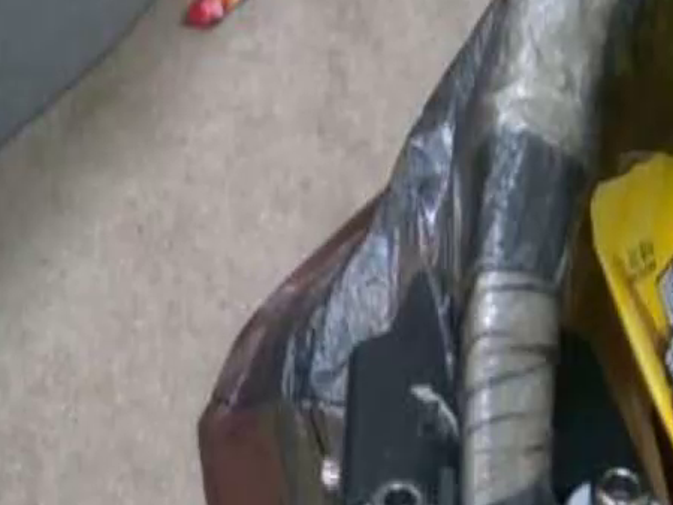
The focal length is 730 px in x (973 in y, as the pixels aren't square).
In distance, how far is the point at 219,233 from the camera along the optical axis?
1.886 ft

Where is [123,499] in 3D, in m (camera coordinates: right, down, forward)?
(-0.135, 0.118, 0.459)

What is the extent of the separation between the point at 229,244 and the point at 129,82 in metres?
0.176

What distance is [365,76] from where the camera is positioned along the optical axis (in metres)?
0.672

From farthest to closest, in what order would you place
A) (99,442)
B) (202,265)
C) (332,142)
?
(332,142) > (202,265) > (99,442)

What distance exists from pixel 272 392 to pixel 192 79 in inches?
21.10

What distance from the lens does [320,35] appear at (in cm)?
70.5

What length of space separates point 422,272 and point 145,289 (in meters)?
0.446

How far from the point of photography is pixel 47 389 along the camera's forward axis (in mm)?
498

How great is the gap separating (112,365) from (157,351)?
31mm

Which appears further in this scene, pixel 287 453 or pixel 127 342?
pixel 127 342

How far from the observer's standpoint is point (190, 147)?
24.55 inches

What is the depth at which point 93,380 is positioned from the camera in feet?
1.649

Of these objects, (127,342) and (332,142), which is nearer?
(127,342)

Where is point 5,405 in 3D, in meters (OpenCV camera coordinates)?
(-0.221, 0.077, 0.489)

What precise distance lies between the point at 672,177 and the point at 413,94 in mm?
449

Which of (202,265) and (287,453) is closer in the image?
(287,453)

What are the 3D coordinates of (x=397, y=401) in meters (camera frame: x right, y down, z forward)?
(0.010, 0.017, 0.112)

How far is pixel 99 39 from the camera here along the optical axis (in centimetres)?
66.6

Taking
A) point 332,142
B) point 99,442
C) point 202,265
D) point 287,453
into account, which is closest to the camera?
point 287,453

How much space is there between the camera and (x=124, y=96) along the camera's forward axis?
0.655 meters

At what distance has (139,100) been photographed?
2.135ft
